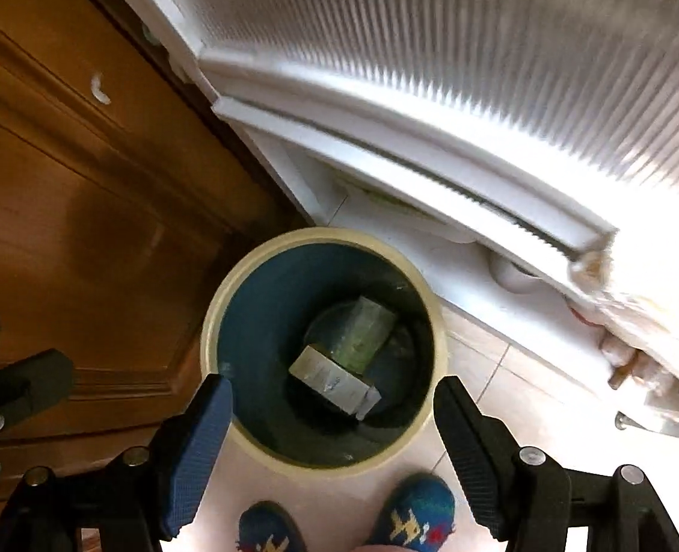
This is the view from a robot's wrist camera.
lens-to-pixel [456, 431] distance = 3.6 in
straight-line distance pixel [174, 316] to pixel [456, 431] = 16.8 in
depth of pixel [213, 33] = 7.1 in
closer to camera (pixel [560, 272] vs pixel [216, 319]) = Pixel [560, 272]
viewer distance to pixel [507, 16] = 3.3 in
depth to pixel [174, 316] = 17.4 in
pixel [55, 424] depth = 12.1 in
